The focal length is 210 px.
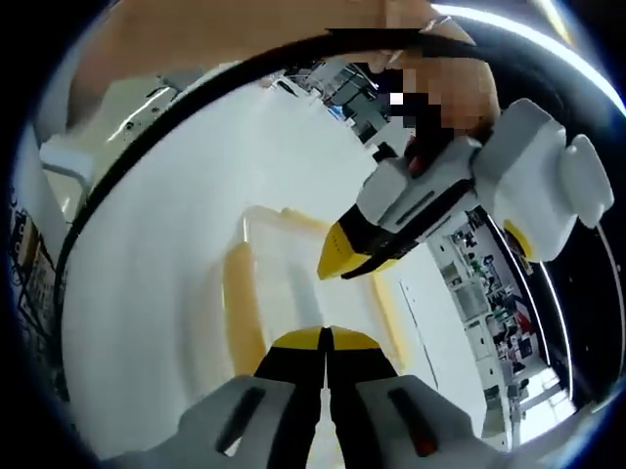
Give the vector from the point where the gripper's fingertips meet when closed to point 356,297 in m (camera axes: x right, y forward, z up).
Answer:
(0.039, 0.186, -0.037)

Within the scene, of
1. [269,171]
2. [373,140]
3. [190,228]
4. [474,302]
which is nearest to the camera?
[190,228]

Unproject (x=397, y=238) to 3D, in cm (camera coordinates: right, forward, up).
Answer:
(5.2, 14.2, 0.0)

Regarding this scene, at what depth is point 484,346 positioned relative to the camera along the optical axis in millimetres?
1474

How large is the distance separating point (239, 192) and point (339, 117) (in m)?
1.561

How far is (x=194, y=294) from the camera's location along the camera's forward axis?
148 mm

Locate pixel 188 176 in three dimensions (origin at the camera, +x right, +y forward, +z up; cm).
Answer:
(-16.9, 20.7, 7.7)

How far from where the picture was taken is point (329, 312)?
254 mm

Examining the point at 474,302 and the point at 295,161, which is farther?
the point at 474,302

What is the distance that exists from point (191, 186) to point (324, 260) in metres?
0.185

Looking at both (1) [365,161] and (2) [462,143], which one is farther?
(1) [365,161]

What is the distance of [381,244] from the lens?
13.4cm

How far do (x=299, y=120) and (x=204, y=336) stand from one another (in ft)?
2.518

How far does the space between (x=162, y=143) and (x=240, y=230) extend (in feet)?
0.576

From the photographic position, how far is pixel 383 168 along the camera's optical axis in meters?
0.106

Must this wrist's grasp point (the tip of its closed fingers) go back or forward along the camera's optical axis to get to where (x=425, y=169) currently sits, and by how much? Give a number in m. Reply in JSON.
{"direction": "back", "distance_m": 0.034}

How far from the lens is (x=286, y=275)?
240 mm

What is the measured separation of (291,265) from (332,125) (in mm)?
1145

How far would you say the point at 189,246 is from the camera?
168mm

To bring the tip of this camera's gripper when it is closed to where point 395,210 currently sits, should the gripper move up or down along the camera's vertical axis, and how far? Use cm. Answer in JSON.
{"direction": "up", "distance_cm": 7.1}

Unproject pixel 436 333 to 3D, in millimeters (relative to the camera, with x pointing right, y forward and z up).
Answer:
(314, 474, -266)

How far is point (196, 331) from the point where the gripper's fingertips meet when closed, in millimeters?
117

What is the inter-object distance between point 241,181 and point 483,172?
0.942 feet

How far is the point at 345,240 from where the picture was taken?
13.3 cm

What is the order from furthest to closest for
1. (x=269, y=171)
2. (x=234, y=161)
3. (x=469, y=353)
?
(x=469, y=353) → (x=269, y=171) → (x=234, y=161)

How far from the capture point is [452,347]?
517 millimetres
